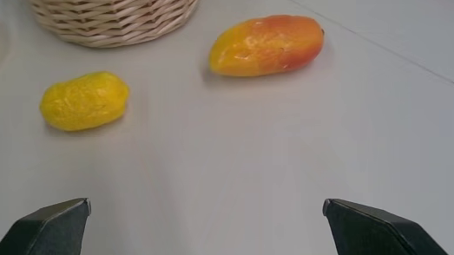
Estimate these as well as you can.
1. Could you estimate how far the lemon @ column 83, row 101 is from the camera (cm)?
28.2 cm
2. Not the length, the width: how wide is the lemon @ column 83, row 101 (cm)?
4.3 cm
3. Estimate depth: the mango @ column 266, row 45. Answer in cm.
30.0 cm
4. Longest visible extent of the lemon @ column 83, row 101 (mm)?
75 mm
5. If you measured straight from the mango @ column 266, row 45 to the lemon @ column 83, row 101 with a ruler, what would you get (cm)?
16.5 cm
